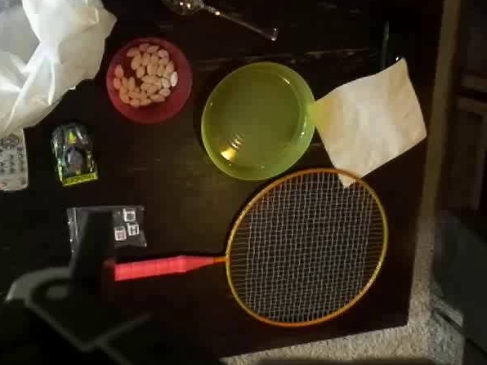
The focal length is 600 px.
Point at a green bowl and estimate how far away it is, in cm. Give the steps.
Pixel: (256, 122)
Edges: (257, 63), (257, 179)
Span in pixels = 179 - 63 = 116 px
True span ≈ 18.7 cm
Distance from the camera = focal length × true span / span in pixels = 600 × 18.7 / 116 = 96.7 cm
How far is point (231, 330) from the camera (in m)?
1.068
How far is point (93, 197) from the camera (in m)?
0.931
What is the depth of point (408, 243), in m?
1.085
